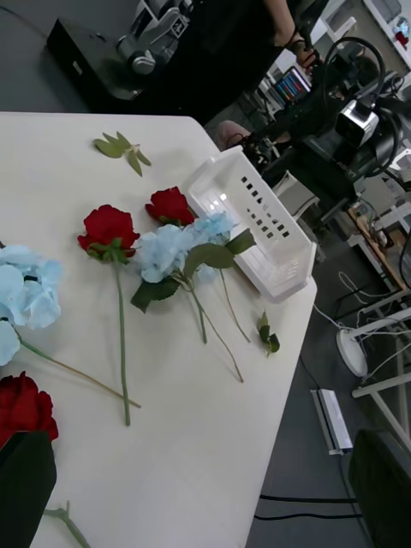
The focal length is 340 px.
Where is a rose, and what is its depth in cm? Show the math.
Pixel: (103, 225)
Edge pixels: (85, 224), (133, 242)
Span in the image = sqrt((133 - 85)^2 + (242 - 224)^2) = 51 px
Physical span: about 7.4 cm
Depth = focal length * physical span / span in the image = 340 * 7.4 / 51 = 49.3 cm
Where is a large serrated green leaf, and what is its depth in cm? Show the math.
Pixel: (213, 255)
Edge pixels: (185, 264), (230, 251)
Span in the image = sqrt((230 - 185)^2 + (264 - 251)^2) = 47 px
Physical span: about 7.0 cm
Depth = focal length * physical span / span in the image = 340 * 7.0 / 47 = 50.6 cm
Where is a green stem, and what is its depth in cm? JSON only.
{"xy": [223, 278], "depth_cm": 74.6}
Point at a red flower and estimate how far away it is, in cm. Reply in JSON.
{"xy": [20, 404], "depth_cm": 29.4}
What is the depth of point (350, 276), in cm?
443.6
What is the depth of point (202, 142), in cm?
107.1
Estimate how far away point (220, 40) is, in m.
1.48
